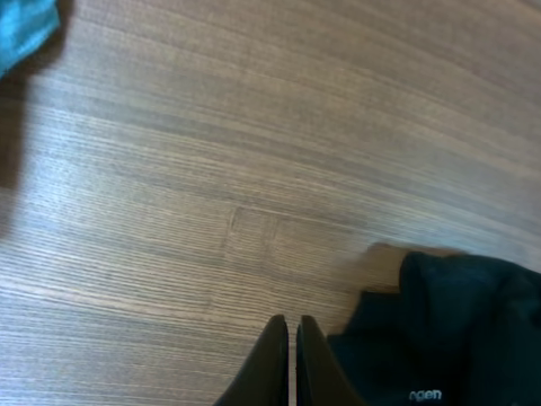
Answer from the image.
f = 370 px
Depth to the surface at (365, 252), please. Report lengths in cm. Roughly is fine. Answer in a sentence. The z-distance from the camera to the surface at (365, 252) is 32 cm.
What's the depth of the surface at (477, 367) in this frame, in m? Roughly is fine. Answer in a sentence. From where the picture was taken, the surface at (477, 367) is about 0.28 m away.
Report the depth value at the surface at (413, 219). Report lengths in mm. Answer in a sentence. Relative to the camera, the surface at (413, 219) sits at a depth of 330 mm.
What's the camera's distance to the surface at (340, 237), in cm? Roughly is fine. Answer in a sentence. From the viewpoint of this photo, the surface at (340, 237) is 32 cm away.
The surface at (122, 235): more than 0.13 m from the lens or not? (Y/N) Y
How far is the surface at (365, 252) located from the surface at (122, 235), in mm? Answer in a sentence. In the real scene, the surface at (365, 252) and the surface at (122, 235) are separated by 200 mm, point to point.
